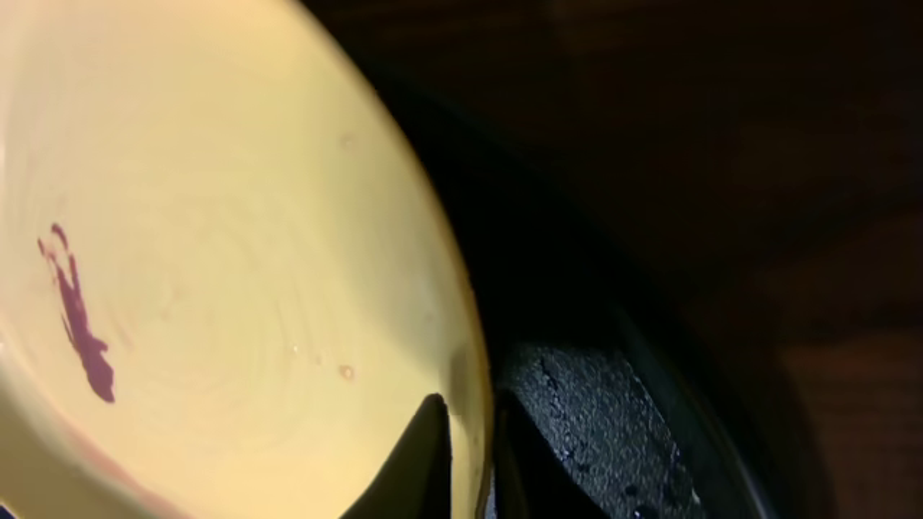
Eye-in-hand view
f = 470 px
Give me the in-plane correction for aiming the gripper at the plate at <218, 274>. I need it in cm. Return JSON. Count right and down as positive.
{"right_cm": -5.7, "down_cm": -2.1}
What is the forward (approach-axis) distance from the jaw tips to the plate at <218, 274>? I need it in cm. Return JSON.
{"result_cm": 2.7}
